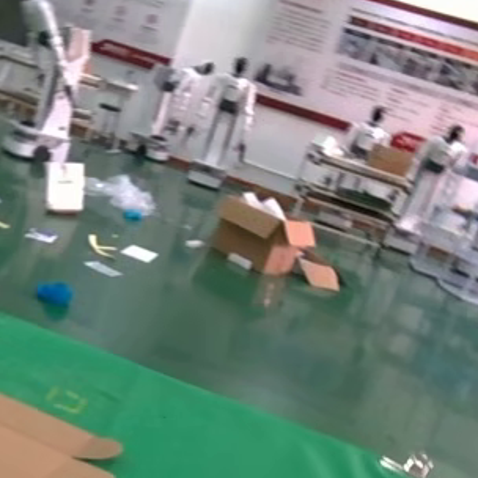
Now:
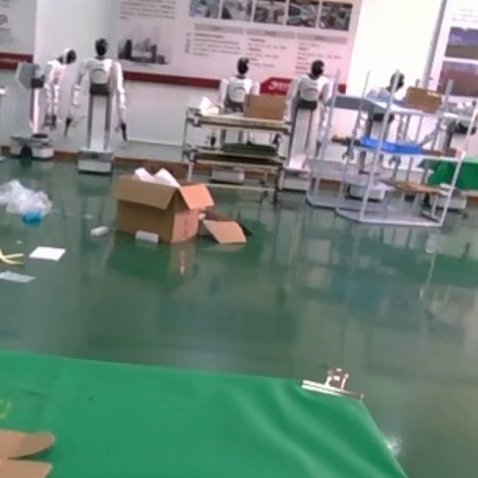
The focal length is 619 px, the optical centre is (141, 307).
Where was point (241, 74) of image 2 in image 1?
[373, 122]
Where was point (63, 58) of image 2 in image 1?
[200, 69]
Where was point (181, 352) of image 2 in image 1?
[246, 385]
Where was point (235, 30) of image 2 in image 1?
[379, 77]
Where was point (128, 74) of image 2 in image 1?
[260, 97]
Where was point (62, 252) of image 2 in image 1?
[153, 255]
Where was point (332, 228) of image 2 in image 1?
[429, 298]
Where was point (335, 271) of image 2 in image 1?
[421, 342]
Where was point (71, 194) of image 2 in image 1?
[175, 201]
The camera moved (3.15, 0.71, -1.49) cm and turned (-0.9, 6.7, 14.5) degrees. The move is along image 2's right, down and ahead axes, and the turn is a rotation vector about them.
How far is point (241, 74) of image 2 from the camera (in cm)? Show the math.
Same point in image 1: (373, 122)
Lens distortion: small
Corrected for the turn = (373, 122) rotated by (0.9, -6.7, -14.5) degrees = (243, 75)
Disparity in x = 243 - 241 = 2 px, too small to triangulate
Depth by eye ≈ 624.9 cm
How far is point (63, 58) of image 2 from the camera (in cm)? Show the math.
Same point in image 1: (200, 69)
Lens distortion: small
Corrected for the turn = (200, 69) rotated by (0.9, -6.7, -14.5) degrees = (65, 59)
Disparity in x = 65 - 63 = 2 px, too small to triangulate
Depth by eye ≈ 642.8 cm
